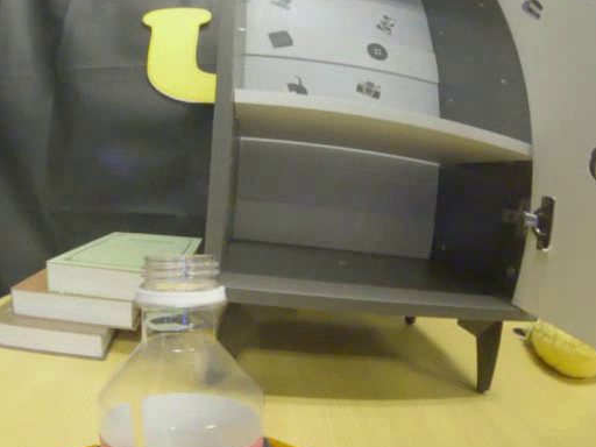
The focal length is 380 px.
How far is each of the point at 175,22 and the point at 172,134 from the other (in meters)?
0.351

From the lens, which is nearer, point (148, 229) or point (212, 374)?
point (212, 374)

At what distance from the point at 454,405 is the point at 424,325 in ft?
0.909

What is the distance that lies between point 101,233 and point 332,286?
0.652 m

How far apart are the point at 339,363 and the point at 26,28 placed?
118.7 centimetres

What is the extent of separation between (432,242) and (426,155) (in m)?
0.181

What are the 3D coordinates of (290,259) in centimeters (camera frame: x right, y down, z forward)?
(-0.9, 5.3, 49.3)

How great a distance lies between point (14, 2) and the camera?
2.249 feet

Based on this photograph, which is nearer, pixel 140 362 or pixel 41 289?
pixel 140 362

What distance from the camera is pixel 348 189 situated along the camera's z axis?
62.0cm

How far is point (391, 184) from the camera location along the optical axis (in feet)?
2.064

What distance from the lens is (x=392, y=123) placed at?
0.373 m

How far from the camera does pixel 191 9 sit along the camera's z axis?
78.5 centimetres

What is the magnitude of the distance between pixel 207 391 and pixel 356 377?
385mm

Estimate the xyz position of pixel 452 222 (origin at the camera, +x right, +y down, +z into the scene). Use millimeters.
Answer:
(262, -8, 588)

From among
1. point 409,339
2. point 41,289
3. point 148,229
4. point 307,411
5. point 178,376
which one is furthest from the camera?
point 148,229

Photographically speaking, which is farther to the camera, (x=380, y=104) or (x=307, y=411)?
(x=380, y=104)

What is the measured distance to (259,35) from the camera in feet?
2.042

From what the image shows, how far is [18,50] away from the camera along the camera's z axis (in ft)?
2.296

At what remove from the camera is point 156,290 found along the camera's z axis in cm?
10.9

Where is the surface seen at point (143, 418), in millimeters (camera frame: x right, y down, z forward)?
(-43, 67, 90)

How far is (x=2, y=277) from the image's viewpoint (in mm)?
754

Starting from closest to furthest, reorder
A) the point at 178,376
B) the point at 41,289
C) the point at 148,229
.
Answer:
1. the point at 178,376
2. the point at 41,289
3. the point at 148,229
